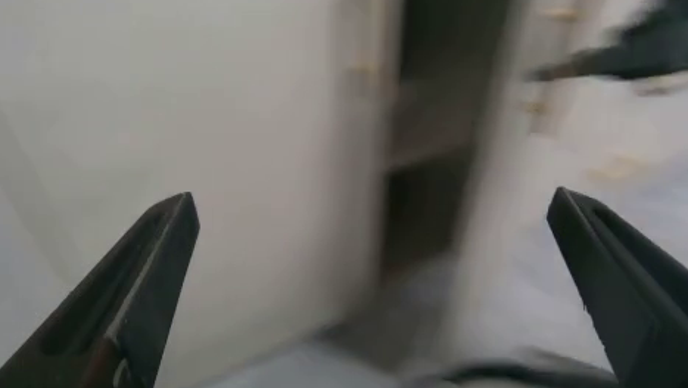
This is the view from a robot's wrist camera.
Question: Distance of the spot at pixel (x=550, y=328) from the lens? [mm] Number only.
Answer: 917

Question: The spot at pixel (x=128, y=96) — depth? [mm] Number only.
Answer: 401

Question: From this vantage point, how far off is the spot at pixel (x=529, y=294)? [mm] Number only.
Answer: 970

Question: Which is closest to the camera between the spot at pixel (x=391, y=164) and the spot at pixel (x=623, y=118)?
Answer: spot at pixel (x=391, y=164)

